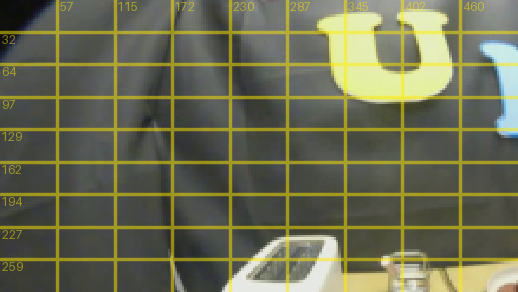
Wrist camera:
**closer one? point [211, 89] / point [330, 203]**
Point [330, 203]

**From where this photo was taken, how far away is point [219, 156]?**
Approx. 29.0 inches

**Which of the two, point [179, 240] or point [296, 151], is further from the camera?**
Point [179, 240]

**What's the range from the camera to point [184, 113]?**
Approx. 30.9 inches

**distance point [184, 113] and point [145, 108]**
Approx. 5.6 inches

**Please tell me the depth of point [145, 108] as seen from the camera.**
Approx. 30.8 inches

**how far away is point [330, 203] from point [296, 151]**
Approx. 6.7 inches

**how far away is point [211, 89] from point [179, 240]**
Approx. 20.6 inches

